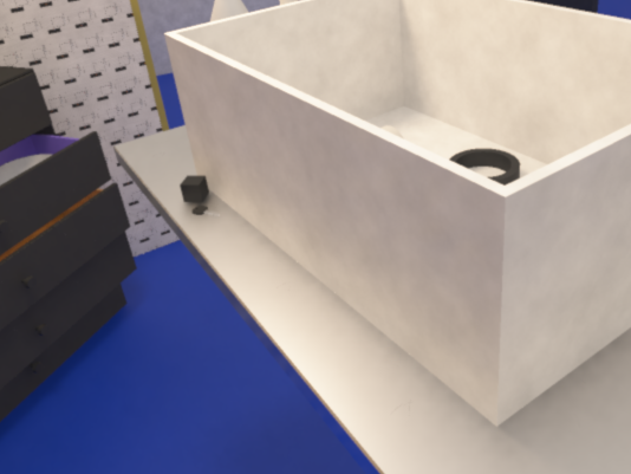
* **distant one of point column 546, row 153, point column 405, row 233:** point column 546, row 153
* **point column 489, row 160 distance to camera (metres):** 0.903
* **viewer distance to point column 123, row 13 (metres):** 1.890
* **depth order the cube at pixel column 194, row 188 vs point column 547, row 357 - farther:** cube at pixel column 194, row 188
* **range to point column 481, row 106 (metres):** 0.965
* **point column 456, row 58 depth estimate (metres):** 0.970
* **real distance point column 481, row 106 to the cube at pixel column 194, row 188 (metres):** 0.441
